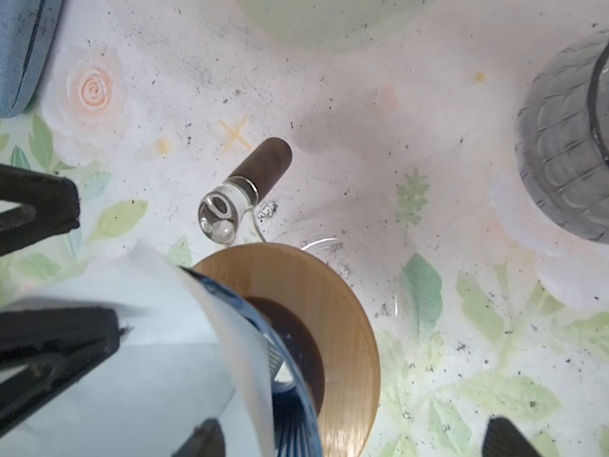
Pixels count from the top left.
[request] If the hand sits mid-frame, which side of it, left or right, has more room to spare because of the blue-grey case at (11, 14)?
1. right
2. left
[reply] 1
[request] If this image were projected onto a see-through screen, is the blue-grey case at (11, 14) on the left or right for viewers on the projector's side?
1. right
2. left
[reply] 2
